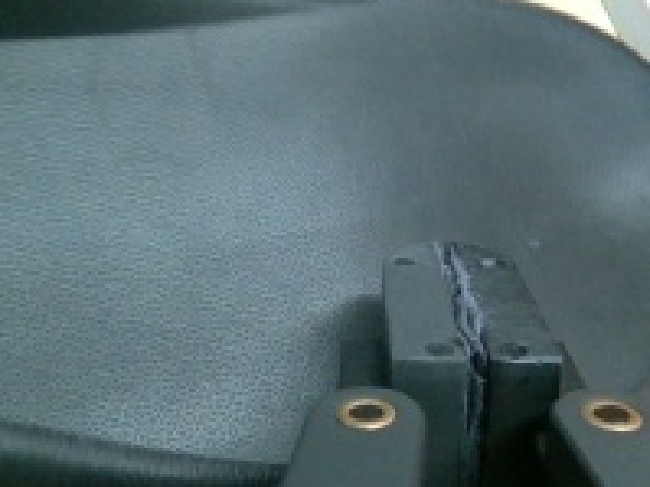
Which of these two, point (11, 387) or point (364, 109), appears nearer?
point (11, 387)

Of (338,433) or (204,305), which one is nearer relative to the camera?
(338,433)

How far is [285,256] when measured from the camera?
0.400 feet

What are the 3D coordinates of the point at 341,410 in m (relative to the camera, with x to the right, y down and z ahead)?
(0.002, 0.018, 0.075)

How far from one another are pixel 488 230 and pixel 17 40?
0.092m

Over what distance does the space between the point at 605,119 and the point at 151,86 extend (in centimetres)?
9.5

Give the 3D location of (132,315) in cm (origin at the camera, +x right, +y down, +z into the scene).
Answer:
(-2.9, 1.1, 10.8)

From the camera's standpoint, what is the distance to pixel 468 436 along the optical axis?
0.272ft

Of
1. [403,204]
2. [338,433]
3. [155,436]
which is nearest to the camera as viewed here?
[338,433]

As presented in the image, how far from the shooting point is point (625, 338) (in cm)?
12.7

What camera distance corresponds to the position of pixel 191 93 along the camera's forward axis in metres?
0.138

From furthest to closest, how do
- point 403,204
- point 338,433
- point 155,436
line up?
point 403,204 > point 155,436 > point 338,433

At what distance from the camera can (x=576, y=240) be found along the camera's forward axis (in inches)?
5.39

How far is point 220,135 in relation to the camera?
0.134 metres

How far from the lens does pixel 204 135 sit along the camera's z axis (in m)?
0.133

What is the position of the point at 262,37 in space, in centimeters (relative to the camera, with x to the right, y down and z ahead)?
(-1.2, -4.2, 15.0)

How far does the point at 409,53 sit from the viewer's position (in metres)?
0.155

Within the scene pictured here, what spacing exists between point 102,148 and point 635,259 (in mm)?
102

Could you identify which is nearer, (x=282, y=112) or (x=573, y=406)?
(x=573, y=406)

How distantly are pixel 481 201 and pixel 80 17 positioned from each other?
83 mm

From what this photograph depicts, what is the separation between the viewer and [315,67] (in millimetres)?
149

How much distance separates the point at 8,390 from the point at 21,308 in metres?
0.012

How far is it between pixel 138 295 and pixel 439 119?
0.073 metres
